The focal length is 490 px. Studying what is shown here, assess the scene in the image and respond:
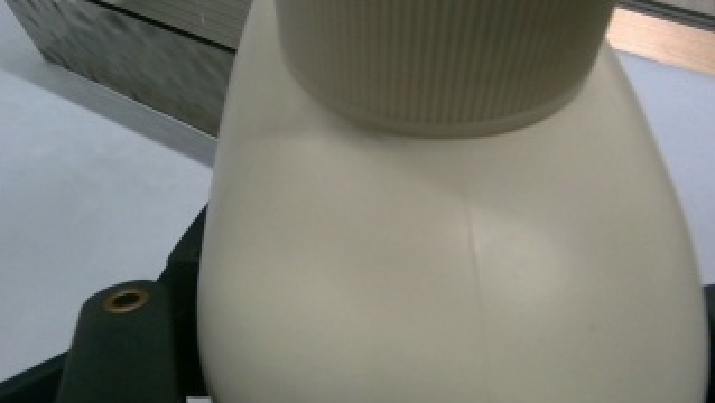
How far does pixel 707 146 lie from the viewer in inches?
11.24

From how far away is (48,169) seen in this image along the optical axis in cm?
28.0

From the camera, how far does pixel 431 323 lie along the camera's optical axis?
0.196ft

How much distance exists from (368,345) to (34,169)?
0.292 m

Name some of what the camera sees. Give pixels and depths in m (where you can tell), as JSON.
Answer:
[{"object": "basket", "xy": [108, 34], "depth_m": 0.262}, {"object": "cream bottle", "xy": [444, 247]}]

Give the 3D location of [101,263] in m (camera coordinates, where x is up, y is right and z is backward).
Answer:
(-0.031, -0.128, -0.245)

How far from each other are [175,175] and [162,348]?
0.224 meters

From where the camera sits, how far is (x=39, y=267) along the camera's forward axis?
0.801 ft

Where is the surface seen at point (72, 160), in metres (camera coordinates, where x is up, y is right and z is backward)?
(0.024, -0.167, -0.284)

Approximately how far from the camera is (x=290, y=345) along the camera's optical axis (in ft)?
0.205

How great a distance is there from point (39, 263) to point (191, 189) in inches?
3.22

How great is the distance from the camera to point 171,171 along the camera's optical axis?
0.278 metres

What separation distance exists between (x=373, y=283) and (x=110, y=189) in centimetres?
25.2

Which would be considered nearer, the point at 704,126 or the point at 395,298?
the point at 395,298

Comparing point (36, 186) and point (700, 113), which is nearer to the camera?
point (36, 186)

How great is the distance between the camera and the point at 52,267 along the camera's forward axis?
9.60 inches

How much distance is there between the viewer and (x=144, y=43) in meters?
0.250

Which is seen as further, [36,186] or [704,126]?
[704,126]
